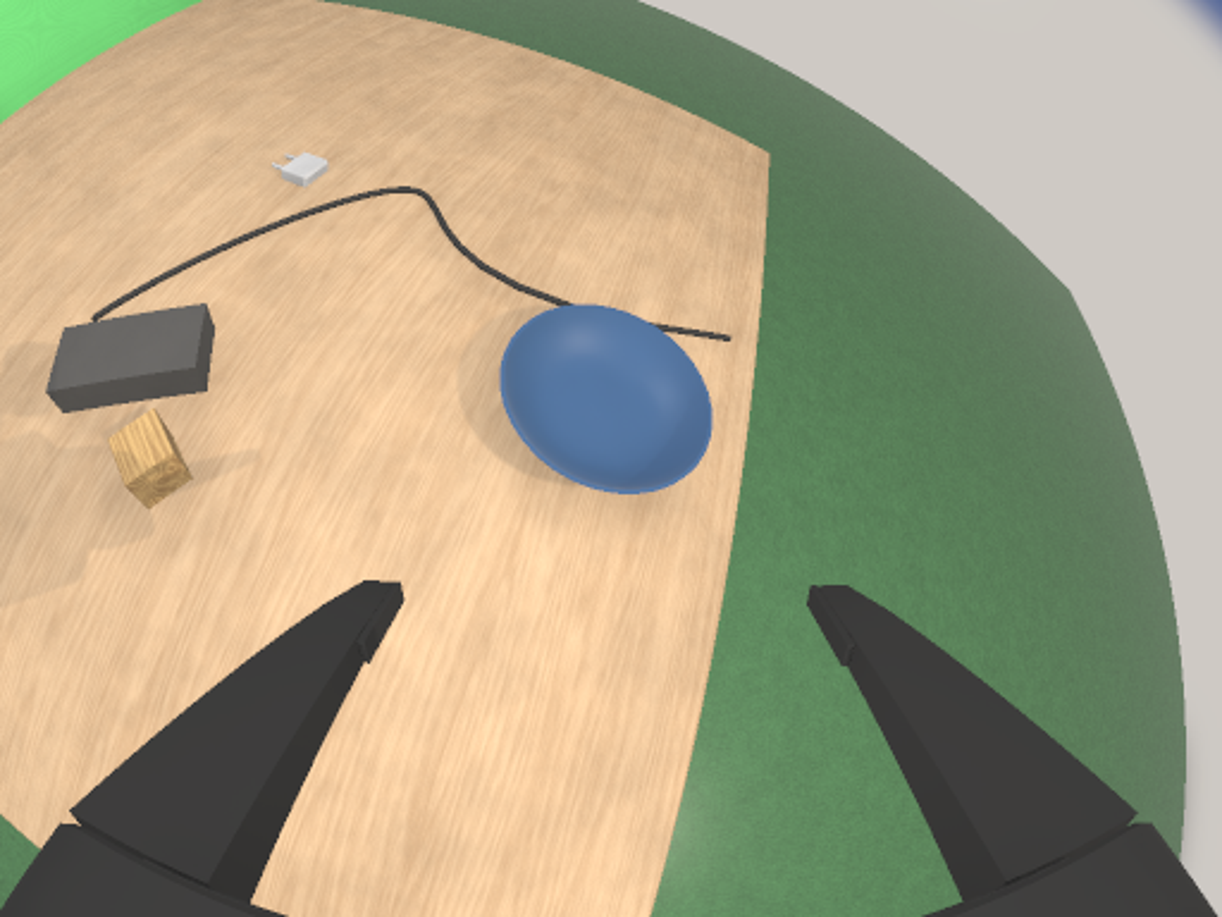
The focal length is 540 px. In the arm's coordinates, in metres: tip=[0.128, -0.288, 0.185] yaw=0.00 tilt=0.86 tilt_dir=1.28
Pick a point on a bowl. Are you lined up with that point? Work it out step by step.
Bowl: at (605, 399)
Going straight down, the gripper lands at: (485, 675)
Error right in the picture ≈ 0.069 m
Error up in the picture ≈ 0.197 m
Picture right, in the arm's axes = (cos(yaw), sin(yaw)) = (cos(0.00), sin(0.00)) = (1.000, 0.000)
Picture up, in the arm's axes = (-sin(yaw), cos(yaw)) = (0.000, 1.000)
Move = error right × picture right + error up × picture up = 0.069 × (1.000, 0.000) + 0.197 × (0.000, 1.000) = (0.069, 0.197) m
Goal = tip + move = (0.128, -0.288) + (0.069, 0.197) = (0.197, -0.091) m
Distance to move = √(0.069² + 0.197²) = 0.209 m
Lined up (within 0.02 m)? 0.209 ≥ 0.02, so no
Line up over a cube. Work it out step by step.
Cube: at (149, 459)
Going straight down, the gripper lands at: (485, 675)
Error right in the picture ≈ -0.215 m
Error up in the picture ≈ 0.082 m
Picture right, in the arm's axes = (cos(yaw), sin(yaw)) = (cos(0.00), sin(0.00)) = (1.000, 0.000)
Picture up, in the arm's axes = (-sin(yaw), cos(yaw)) = (0.000, 1.000)
Move = error right × picture right + error up × picture up = -0.215 × (1.000, 0.000) + 0.082 × (0.000, 1.000) = (-0.215, 0.082) m
Goal = tip + move = (0.128, -0.288) + (-0.215, 0.082) = (-0.087, -0.206) m
Distance to move = √((-0.215)² + 0.082²) = 0.230 m
Lined up before moving (within 0.02 m)? 0.230 ≥ 0.02, so no
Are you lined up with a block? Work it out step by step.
Block: at (132, 359)
Going straight down, the gripper lands at: (485, 675)
Error right in the picture ≈ -0.267 m
Error up in the picture ≈ 0.151 m
Picture right, in the arm's axes = (cos(yaw), sin(yaw)) = (cos(0.00), sin(0.00)) = (1.000, 0.000)
Picture up, in the arm's axes = (-sin(yaw), cos(yaw)) = (0.000, 1.000)
Move = error right × picture right + error up × picture up = -0.267 × (1.000, 0.000) + 0.151 × (0.000, 1.000) = (-0.267, 0.151) m
Goal = tip + move = (0.128, -0.288) + (-0.267, 0.151) = (-0.139, -0.137) m
Distance to move = √((-0.267)² + 0.151²) = 0.307 m
Lined up (within 0.02 m)? 0.307 ≥ 0.02, so no
